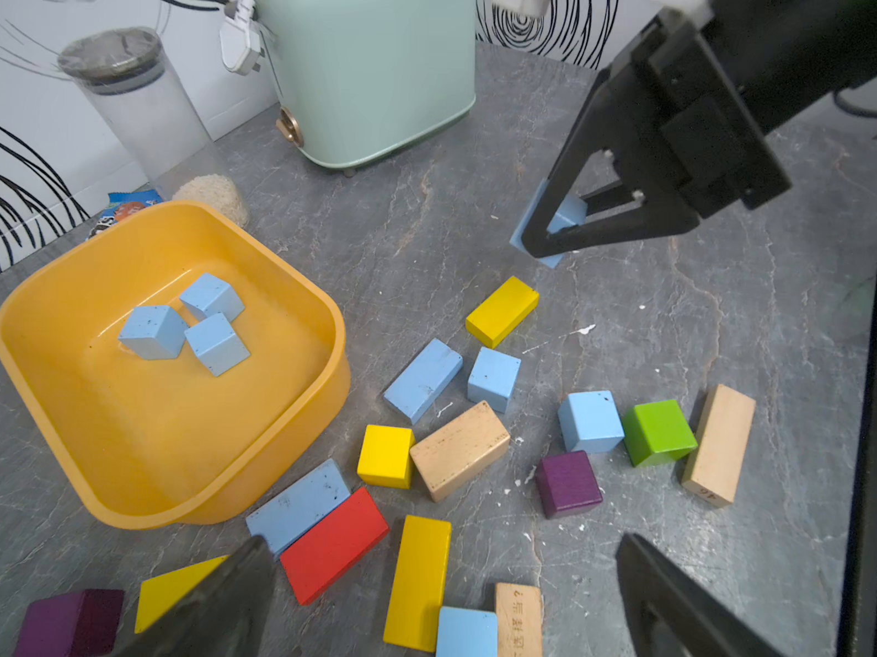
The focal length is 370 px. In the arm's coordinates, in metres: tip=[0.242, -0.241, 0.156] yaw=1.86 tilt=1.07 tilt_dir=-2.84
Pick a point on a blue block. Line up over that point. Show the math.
Blue block: at (466, 633)
Where the gripper would land: (452, 577)
Gap right in the picture: about 0.008 m
Gap up in the picture: about -0.023 m
Picture right, in the arm's axes = (cos(yaw), sin(yaw)) = (cos(1.86), sin(1.86)) = (-0.285, 0.958)
Picture up, in the arm's axes = (-sin(yaw), cos(yaw)) = (-0.958, -0.285)
Move = gap right * picture right + gap up * picture up = 0.008 * (-0.285, 0.958) + (-0.023) * (-0.958, -0.285) = (0.020, 0.014) m
New position = tip + move = (0.242, -0.241) + (0.020, 0.014) = (0.262, -0.227) m
Distance to move = sqrt(0.020^2 + 0.014^2) = 0.024 m
Lined up before the move (within 0.02 m)? 0.024 >= 0.02, so no
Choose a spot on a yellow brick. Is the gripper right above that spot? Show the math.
Yellow brick: at (417, 578)
Where the gripper would land: (452, 577)
Gap right in the picture: about -0.019 m
Gap up in the picture: about -0.001 m
Picture right, in the arm's axes = (cos(yaw), sin(yaw)) = (cos(1.86), sin(1.86)) = (-0.285, 0.958)
Picture up, in the arm's axes = (-sin(yaw), cos(yaw)) = (-0.958, -0.285)
Move = gap right * picture right + gap up * picture up = -0.019 * (-0.285, 0.958) + (-0.001) * (-0.958, -0.285) = (0.006, -0.018) m
New position = tip + move = (0.242, -0.241) + (0.006, -0.018) = (0.248, -0.259) m
Distance to move = sqrt(0.006^2 + (-0.018)^2) = 0.019 m
Lined up (within 0.02 m)? 0.019 < 0.02, so yes
